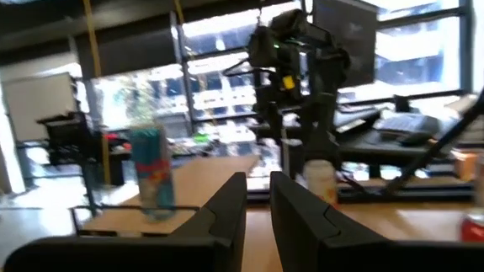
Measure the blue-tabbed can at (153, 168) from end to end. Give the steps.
True span ≈ 13.1 cm
Edge pixels: (144, 126), (164, 218)
Span in the image = √((164 - 144)² + (218 - 126)²) = 94 px
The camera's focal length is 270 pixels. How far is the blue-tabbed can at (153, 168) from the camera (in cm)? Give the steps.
Depth = focal length · true span / span in the image = 270 · 13.1 / 94 = 37.6 cm
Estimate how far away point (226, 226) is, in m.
0.06
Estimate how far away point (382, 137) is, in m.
1.02
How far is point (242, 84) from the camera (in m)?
3.33
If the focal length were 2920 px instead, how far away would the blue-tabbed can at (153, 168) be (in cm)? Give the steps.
Depth = focal length · true span / span in the image = 2920 · 13.1 / 94 = 406.9 cm
